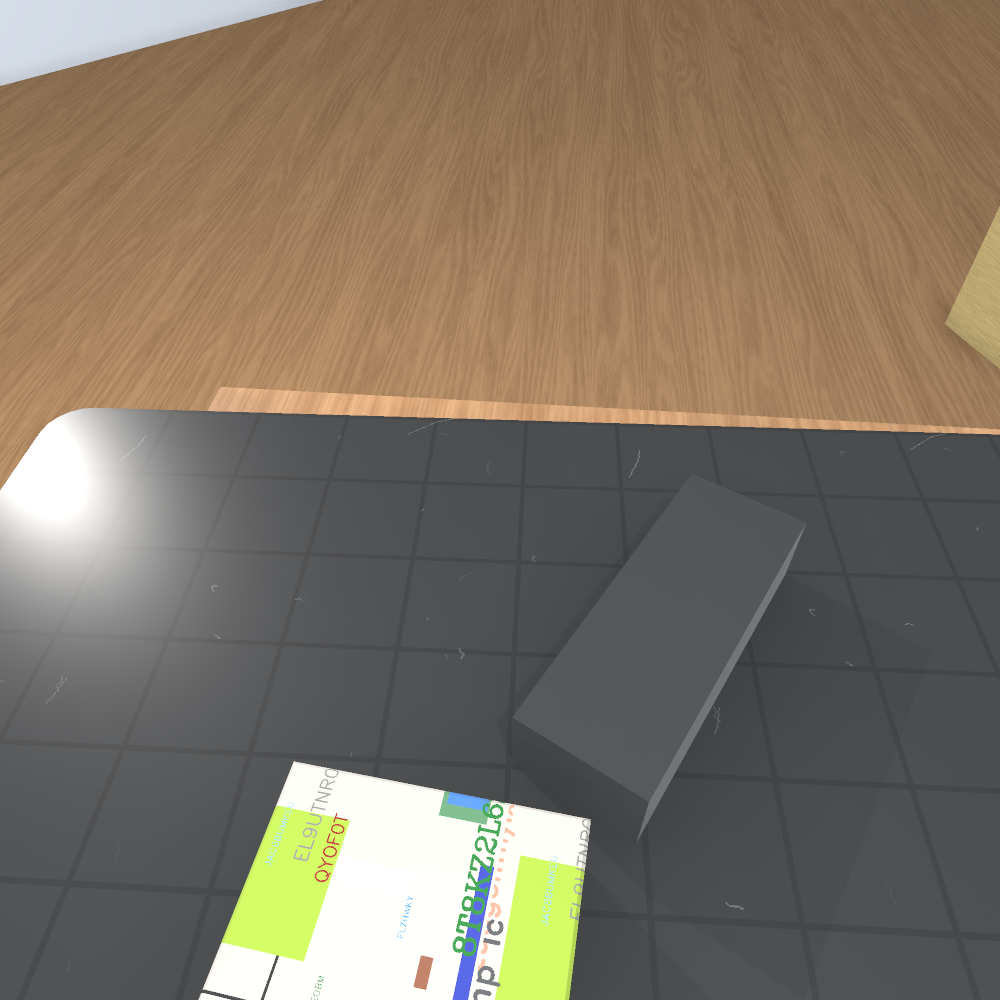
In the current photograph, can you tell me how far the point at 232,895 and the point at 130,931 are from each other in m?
0.023

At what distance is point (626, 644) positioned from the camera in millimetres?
209

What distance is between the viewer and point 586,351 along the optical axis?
1541 millimetres

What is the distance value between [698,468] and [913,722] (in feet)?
0.361

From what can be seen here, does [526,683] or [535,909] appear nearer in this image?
[535,909]

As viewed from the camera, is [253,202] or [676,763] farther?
[253,202]

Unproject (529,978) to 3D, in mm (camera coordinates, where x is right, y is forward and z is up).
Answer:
(6, 152, -92)

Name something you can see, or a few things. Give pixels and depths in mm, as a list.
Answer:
- block (654,654): 207 mm

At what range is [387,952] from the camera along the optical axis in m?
0.155

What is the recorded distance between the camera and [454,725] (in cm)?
22.0

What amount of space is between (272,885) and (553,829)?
0.060 meters

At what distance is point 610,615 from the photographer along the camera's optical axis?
21.5 cm

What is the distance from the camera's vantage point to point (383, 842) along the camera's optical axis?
17.0 cm

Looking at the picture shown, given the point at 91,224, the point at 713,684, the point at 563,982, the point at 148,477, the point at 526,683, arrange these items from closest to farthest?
the point at 563,982 → the point at 713,684 → the point at 526,683 → the point at 148,477 → the point at 91,224

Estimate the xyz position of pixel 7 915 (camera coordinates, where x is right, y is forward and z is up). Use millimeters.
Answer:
(-117, 188, -99)

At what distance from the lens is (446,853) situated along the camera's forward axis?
0.552 feet

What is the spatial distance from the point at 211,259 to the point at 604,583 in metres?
1.784

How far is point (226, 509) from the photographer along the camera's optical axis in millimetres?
278
